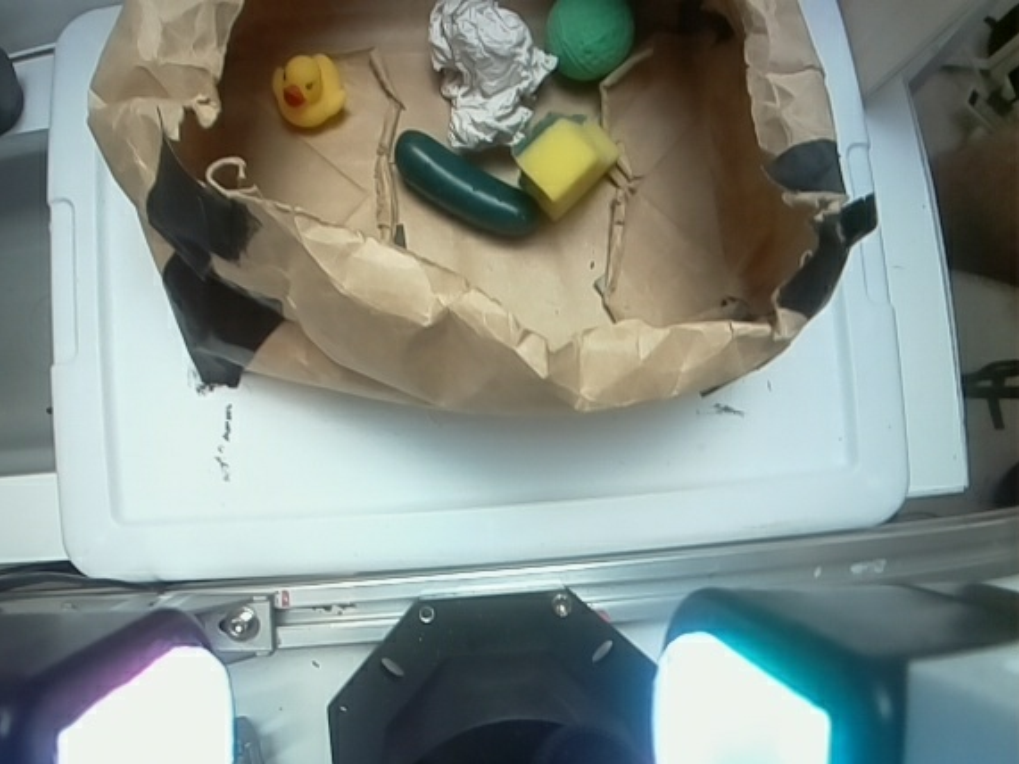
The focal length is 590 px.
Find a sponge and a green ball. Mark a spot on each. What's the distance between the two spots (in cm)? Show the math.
Sponge: pixel (566, 156), depth ≈ 24.0 cm
Green ball: pixel (589, 31), depth ≈ 25.0 cm
Difference across the image ≈ 6.5 cm
Depth difference = 25.0 - 24.0 = 1.0 cm
Distance = √(difference across the image² + depth difference²) = √(6.5² + 1.0²) = 6.6 cm
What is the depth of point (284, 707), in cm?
27.6
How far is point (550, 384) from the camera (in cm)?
19.1
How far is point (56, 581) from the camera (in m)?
0.296
